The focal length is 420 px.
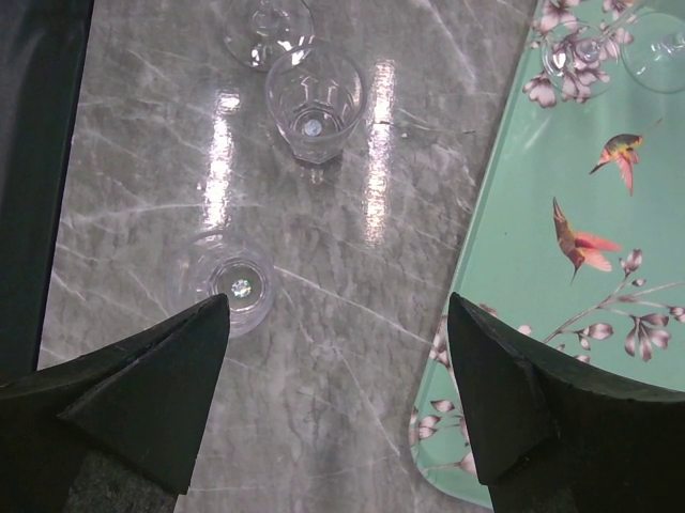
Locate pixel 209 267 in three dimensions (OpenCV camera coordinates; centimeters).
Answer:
(-10.6, 1.0, 31.5)

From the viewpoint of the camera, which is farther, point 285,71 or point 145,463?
point 285,71

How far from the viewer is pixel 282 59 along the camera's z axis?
337mm

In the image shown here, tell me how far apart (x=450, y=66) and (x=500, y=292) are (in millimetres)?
190

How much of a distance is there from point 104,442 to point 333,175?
275mm

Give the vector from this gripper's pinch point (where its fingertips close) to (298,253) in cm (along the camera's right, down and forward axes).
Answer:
(-3.5, -1.9, 17.3)

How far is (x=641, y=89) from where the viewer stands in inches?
14.04

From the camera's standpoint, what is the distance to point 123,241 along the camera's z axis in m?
0.31

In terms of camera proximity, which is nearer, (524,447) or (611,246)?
(524,447)

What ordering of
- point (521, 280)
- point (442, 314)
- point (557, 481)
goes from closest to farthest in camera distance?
point (557, 481) < point (442, 314) < point (521, 280)

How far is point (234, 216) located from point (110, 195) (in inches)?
3.70

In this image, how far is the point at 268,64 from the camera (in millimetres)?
336

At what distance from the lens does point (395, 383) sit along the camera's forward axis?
317 mm

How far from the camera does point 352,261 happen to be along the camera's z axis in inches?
12.78

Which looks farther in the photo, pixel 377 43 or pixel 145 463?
pixel 377 43

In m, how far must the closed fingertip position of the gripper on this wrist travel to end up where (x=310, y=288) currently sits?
0.17

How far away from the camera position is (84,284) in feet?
1.00

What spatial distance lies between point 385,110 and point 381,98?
0.01 metres

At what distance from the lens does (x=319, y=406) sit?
311 millimetres

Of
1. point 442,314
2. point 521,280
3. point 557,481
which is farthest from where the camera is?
point 521,280

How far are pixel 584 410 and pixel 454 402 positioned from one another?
27.3 cm

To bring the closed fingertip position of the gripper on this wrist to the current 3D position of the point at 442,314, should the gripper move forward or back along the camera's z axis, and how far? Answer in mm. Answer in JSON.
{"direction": "forward", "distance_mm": 159}

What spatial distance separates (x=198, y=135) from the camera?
0.33 metres

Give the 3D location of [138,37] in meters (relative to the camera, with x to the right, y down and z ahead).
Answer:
(-0.168, -0.172, 0.330)

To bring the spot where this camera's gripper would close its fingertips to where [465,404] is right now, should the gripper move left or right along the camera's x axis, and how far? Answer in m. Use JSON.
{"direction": "right", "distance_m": 0.039}

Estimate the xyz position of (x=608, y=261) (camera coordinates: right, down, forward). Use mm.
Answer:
(208, 6, 337)

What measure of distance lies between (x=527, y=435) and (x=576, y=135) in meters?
0.34
